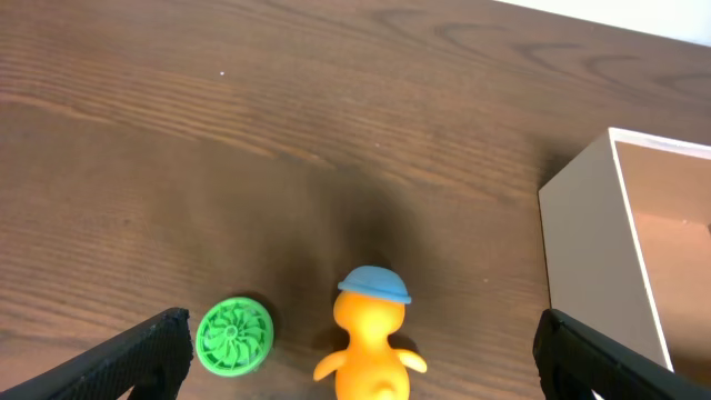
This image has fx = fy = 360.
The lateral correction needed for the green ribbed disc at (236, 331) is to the left.
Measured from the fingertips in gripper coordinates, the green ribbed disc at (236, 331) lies 84 millimetres to the left, 118 millimetres down and 112 millimetres forward.
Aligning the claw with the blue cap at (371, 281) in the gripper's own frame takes 10 millimetres to the right and 91 millimetres down.
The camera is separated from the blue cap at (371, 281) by 254 millimetres.
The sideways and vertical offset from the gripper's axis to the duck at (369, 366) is 8 millimetres to the right and 124 millimetres down.
